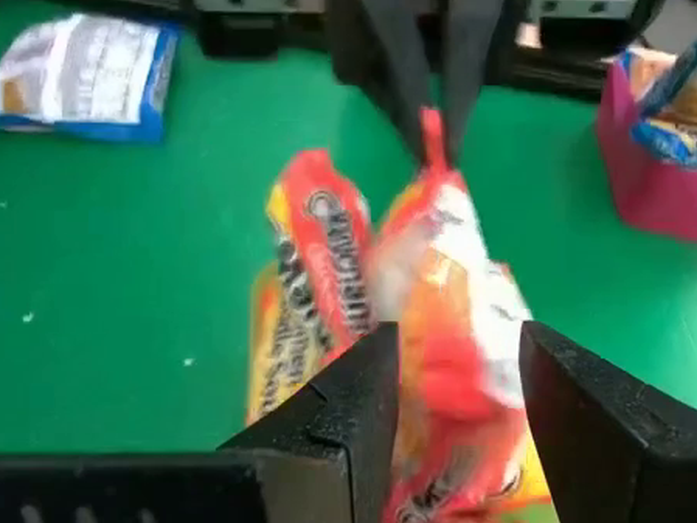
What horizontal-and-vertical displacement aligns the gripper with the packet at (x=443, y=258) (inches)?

0.2 in left; 0.6 in up

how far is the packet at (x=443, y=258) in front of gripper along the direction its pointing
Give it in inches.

0.5 in

